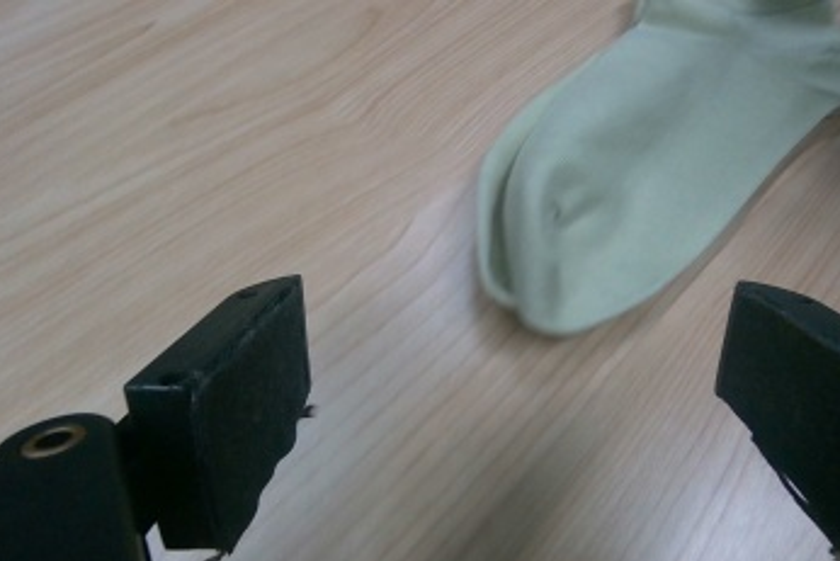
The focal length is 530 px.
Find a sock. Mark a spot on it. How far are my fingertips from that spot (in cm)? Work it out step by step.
Where the fingertips would meet: pixel (514, 322), depth: about 11.2 cm
Sock: pixel (627, 163), depth: about 18.3 cm
Ahead = object depth - fingertip depth = 18.3 - 11.2 = 7.1 cm
Right of the fingertips: about 4.6 cm
Down from the fingertips: about -5.1 cm
Straight-line distance = sqrt(ahead^2 + right^2 + down^2) = sqrt(7.1^2 + 4.6^2 + (-5.1)^2) = 9.9 cm
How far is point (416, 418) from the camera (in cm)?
14.4
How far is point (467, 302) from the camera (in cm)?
16.1
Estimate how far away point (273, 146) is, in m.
0.189
